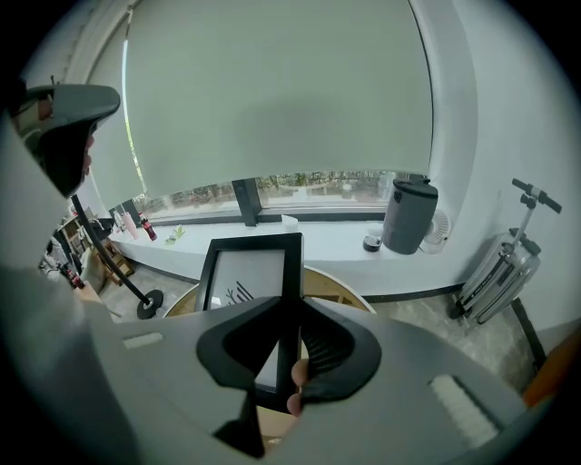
Input: State how much farther from the camera the point at <414, 258> is than the point at <383, 118>. (in cm)
Output: roughly 9.5 cm
Input: Locate a grey appliance and estimate the distance from the camera (cm).
Output: <408, 213>, 40.4 cm
Input: For the point at <270, 139> and the point at <243, 311>, whose distance to the camera is larger?
Output: the point at <270, 139>
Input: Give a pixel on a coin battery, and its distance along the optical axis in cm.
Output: No coin battery in view, so I can't say.
